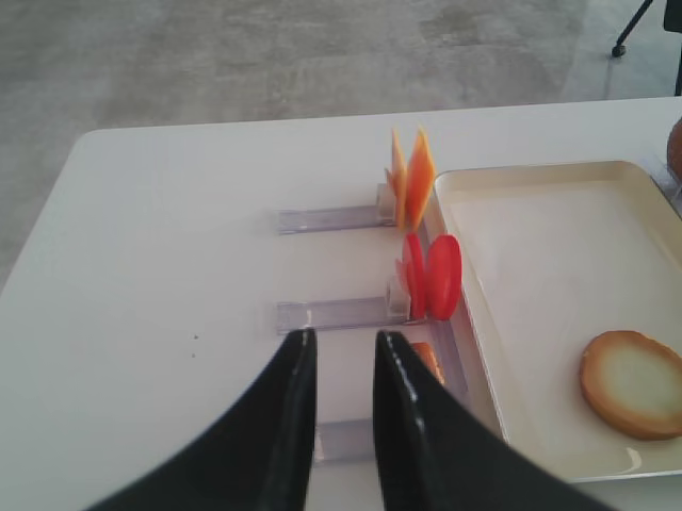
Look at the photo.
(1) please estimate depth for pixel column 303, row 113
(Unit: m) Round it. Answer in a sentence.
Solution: Its depth is about 2.2 metres.
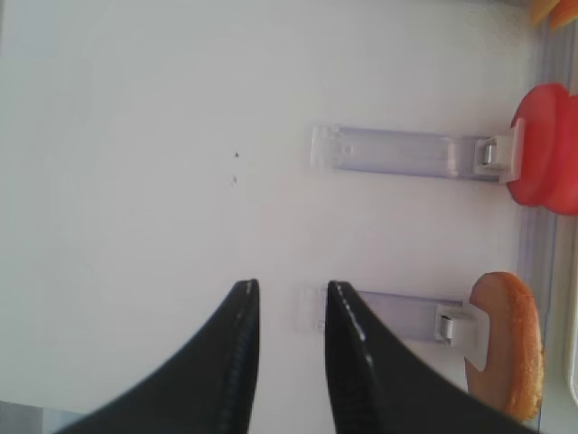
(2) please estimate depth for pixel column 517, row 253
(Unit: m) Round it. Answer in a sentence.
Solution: Its depth is about 0.3 metres.
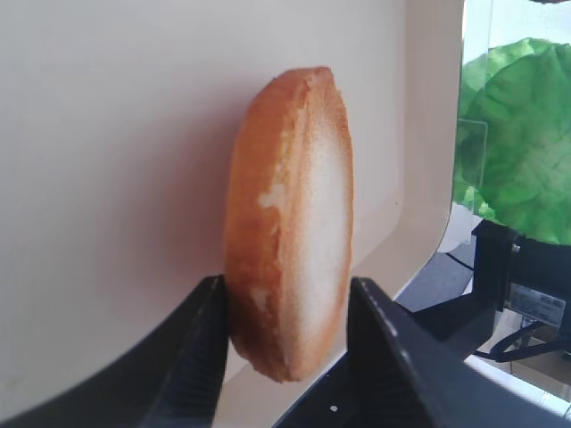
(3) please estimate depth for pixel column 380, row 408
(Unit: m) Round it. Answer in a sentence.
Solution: Its depth is about 0.1 metres.
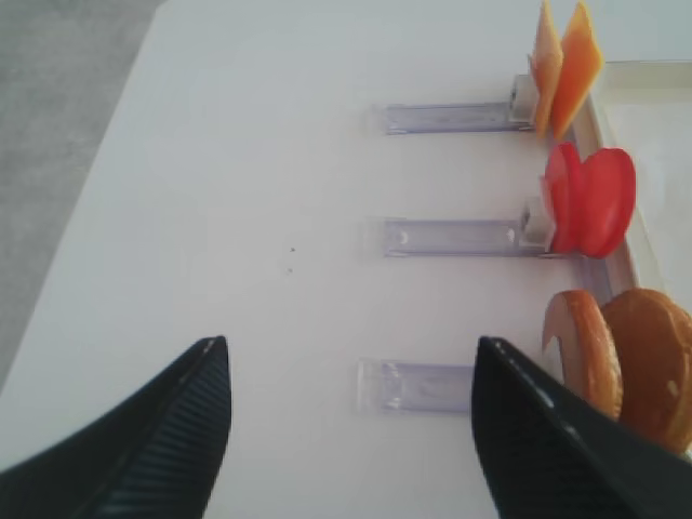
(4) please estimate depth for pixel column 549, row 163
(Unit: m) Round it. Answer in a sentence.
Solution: Its depth is about 0.4 metres.
